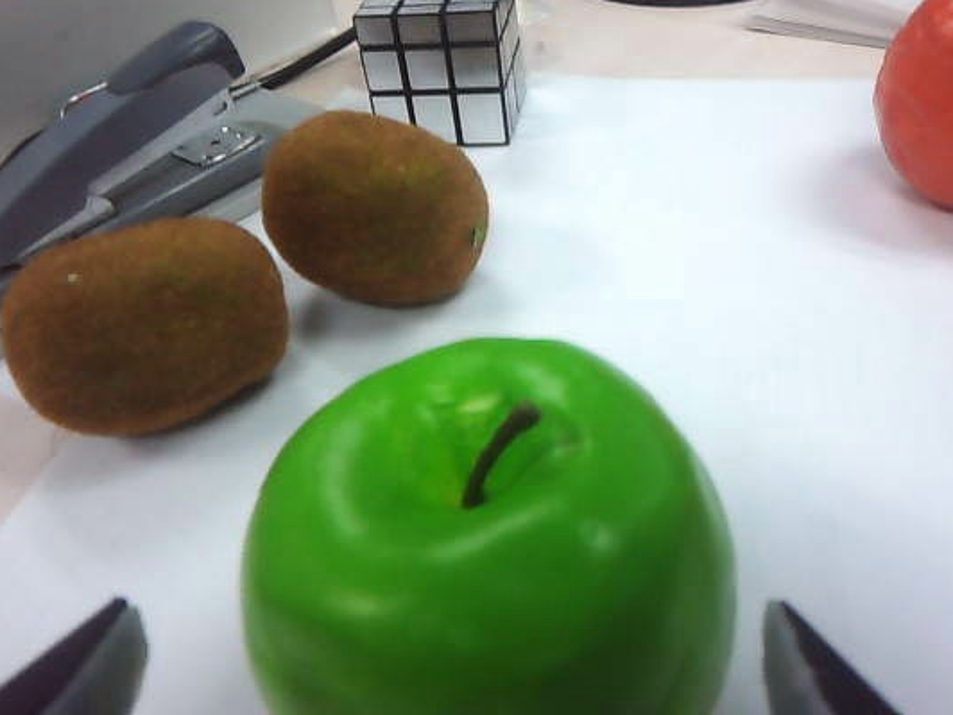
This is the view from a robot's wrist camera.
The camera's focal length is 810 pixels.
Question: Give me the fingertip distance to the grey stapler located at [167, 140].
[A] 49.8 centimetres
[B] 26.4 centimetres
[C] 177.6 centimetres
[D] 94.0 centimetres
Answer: [B]

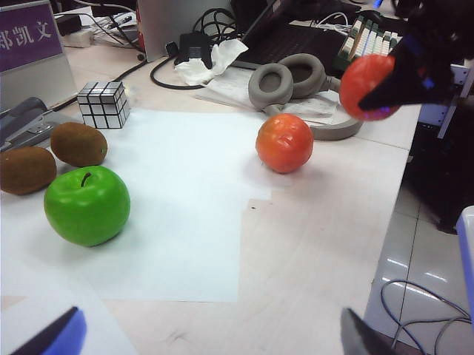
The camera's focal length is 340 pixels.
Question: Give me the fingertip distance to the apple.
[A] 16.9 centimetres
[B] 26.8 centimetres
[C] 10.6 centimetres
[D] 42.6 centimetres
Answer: [B]

